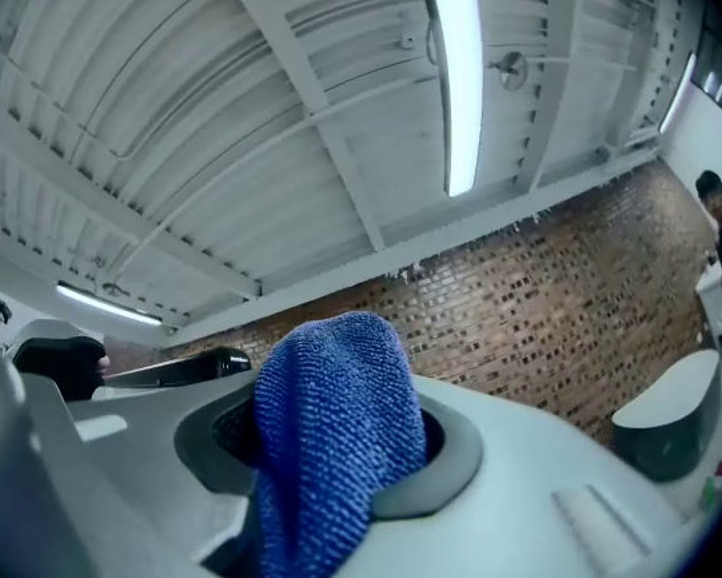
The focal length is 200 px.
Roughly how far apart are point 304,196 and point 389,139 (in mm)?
660

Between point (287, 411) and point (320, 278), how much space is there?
5.703 ft

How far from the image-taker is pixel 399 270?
1.588 metres

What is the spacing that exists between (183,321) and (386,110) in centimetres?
312.6

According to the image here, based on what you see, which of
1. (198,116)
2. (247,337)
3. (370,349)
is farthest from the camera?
(247,337)

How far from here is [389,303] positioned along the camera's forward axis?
1.503 meters

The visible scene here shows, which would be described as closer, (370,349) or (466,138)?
(370,349)

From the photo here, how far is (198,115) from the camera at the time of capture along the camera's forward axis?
1.968 feet

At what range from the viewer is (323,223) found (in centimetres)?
150.0

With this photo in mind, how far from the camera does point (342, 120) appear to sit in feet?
2.876

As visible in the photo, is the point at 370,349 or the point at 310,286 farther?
the point at 310,286

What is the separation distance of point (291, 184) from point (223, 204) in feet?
1.620

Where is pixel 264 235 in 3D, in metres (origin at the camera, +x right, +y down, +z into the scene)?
(-0.751, -0.418, 1.430)

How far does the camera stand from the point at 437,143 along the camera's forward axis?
1.129 meters

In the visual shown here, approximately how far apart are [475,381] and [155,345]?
3.557m

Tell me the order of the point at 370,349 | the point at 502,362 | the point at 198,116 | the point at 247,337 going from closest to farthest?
the point at 370,349 < the point at 198,116 < the point at 502,362 < the point at 247,337

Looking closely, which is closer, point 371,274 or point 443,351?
point 443,351

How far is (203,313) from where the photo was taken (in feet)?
6.736

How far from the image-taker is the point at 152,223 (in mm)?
950

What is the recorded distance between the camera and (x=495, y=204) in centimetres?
157.6

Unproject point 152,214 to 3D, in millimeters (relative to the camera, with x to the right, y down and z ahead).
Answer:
(-1459, -514, 916)

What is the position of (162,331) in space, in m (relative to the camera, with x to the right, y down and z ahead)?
(-2.740, 0.669, 2.003)

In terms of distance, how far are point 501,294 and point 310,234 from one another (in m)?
1.490
